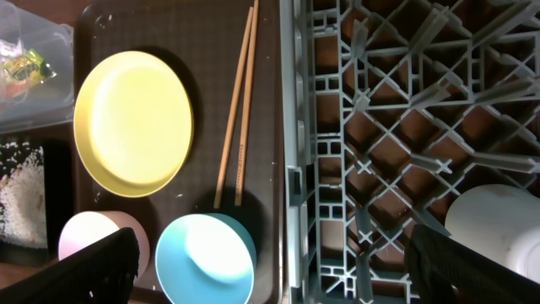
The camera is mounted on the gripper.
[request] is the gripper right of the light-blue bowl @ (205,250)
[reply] yes
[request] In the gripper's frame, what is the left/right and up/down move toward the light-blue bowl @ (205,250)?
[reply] left: 7.8cm, down: 18.3cm
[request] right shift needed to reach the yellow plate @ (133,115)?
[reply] no
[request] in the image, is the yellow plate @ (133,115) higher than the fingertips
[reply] yes
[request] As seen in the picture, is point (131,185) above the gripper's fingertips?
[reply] yes
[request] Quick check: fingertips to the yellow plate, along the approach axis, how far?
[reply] around 27.9cm
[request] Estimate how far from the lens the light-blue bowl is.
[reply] around 34.0cm
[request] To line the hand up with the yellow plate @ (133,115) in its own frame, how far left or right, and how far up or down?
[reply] left: 18.1cm, down: 3.7cm
